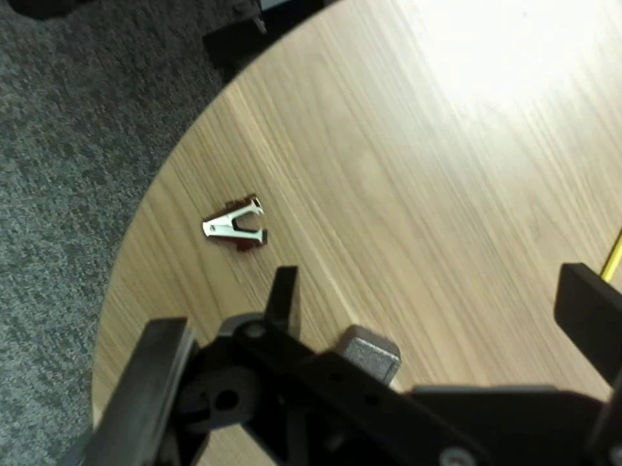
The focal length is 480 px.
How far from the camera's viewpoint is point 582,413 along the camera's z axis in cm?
8.6

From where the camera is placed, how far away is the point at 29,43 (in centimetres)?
116.4

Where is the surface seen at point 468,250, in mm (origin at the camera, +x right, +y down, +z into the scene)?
(142, 16, 418)

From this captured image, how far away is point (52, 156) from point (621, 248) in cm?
122.4

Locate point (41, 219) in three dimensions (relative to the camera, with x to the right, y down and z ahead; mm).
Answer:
(-666, -33, 1239)

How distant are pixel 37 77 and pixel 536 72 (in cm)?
117.1

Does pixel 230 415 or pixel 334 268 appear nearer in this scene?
pixel 230 415

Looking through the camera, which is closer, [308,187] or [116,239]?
[308,187]

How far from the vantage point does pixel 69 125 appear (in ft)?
3.905

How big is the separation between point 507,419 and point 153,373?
70mm

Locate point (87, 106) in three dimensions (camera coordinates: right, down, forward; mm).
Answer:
(-528, -302, 1178)

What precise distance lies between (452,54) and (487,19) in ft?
0.125

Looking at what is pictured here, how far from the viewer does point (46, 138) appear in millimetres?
1200

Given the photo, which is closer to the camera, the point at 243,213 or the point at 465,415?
the point at 465,415

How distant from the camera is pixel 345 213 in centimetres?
42.2

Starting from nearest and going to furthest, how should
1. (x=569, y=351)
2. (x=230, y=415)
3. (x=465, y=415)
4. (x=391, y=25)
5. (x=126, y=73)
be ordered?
1. (x=465, y=415)
2. (x=230, y=415)
3. (x=391, y=25)
4. (x=569, y=351)
5. (x=126, y=73)

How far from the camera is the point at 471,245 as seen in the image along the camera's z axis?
41.7 centimetres

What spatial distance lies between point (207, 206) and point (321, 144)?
4.56 inches

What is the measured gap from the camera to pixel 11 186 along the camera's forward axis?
1.230 m

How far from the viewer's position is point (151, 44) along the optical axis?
44.86 inches

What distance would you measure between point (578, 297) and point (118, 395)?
0.128 meters

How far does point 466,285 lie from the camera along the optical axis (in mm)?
425

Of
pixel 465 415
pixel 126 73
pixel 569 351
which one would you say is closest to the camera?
pixel 465 415
